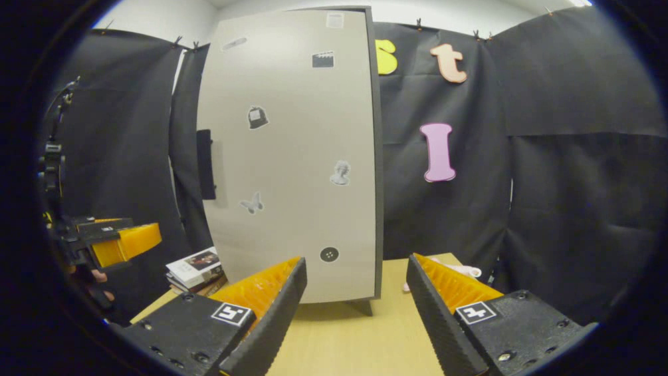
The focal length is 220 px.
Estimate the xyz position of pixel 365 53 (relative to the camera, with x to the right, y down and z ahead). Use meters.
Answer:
(0.050, -0.270, 0.303)

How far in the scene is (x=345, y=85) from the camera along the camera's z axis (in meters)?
0.313

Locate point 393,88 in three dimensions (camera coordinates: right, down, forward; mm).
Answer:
(227, -440, 717)

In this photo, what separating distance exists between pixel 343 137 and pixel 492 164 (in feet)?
2.519

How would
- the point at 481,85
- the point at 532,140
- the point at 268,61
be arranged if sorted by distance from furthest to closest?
the point at 481,85 → the point at 532,140 → the point at 268,61

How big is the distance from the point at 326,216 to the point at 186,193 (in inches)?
32.01

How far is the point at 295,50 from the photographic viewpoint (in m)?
0.290

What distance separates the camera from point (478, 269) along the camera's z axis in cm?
47.8

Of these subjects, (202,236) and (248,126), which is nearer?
(248,126)

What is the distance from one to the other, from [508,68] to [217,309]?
113.9 cm

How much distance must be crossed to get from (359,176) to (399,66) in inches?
26.32

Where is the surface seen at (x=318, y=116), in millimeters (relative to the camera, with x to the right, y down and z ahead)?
(-27, -130, 322)

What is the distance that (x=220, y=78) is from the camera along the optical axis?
0.291m

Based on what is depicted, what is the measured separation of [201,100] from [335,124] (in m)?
0.257

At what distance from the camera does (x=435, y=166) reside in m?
0.750

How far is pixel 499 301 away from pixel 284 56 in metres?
0.423

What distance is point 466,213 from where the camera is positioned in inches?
30.35

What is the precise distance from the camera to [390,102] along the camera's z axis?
2.395ft

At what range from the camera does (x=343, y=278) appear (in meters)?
0.389

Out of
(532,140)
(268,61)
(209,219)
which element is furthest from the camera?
(532,140)

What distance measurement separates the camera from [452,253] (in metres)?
0.812

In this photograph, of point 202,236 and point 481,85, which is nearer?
point 481,85
